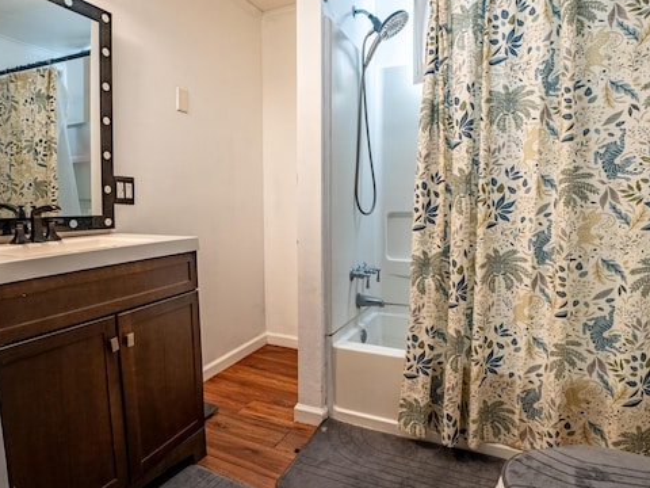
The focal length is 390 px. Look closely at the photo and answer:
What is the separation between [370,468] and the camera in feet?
5.31

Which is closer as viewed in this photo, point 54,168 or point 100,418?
point 100,418

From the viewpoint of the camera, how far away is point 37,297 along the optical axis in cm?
104

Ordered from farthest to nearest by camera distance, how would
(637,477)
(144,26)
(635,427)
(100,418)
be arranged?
(144,26) > (635,427) > (100,418) > (637,477)

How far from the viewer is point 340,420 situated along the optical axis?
6.43 ft

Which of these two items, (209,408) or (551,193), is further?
(209,408)

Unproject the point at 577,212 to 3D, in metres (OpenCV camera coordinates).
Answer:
(0.94, -0.12, 1.50)

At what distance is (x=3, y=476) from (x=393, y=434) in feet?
5.13

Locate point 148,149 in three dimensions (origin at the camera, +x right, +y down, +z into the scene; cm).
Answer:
(-92, -49, 197)

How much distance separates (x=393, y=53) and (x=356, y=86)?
52 centimetres

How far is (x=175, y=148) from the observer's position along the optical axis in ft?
6.99

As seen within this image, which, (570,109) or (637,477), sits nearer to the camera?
(637,477)

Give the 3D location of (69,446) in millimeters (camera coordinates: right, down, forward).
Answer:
(-770, 609, 1130)

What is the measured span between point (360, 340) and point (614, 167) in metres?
1.41

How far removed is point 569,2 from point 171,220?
199 cm

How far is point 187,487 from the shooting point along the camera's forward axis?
1.47 meters

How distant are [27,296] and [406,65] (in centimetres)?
237

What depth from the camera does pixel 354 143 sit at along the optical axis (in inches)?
88.3

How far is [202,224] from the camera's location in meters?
2.35

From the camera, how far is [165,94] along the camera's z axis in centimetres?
205

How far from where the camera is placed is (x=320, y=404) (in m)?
1.95

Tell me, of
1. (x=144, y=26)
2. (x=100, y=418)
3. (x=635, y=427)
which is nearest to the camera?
(x=100, y=418)

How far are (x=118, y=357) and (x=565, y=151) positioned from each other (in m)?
1.72
